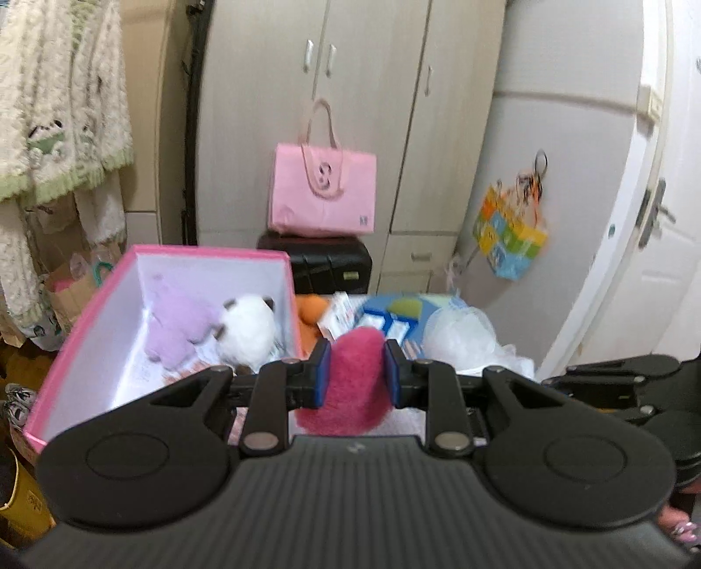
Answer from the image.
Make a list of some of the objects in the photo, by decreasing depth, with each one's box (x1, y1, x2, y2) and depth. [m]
1. black suitcase: [257, 232, 372, 295]; 0.975 m
2. pink tote bag: [268, 99, 376, 237]; 0.972 m
3. colorful gift bag: [473, 173, 548, 281]; 0.956 m
4. white fluffy robe: [74, 171, 126, 246]; 0.871 m
5. orange plush toy: [296, 295, 329, 358]; 0.454 m
6. purple plush toy: [145, 277, 217, 370]; 0.355 m
7. white panda plush toy: [215, 295, 276, 374]; 0.342 m
8. white pink storage box: [24, 246, 301, 452]; 0.246 m

